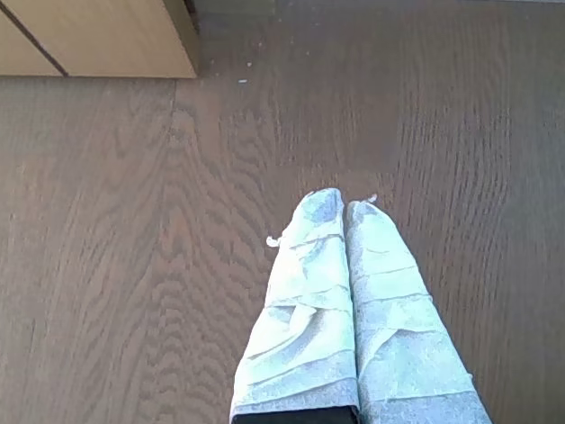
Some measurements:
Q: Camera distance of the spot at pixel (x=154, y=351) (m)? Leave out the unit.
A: 0.628
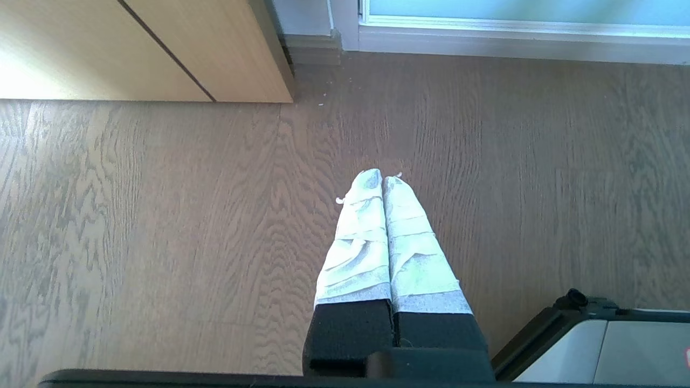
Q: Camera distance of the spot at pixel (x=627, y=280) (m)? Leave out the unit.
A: 0.609
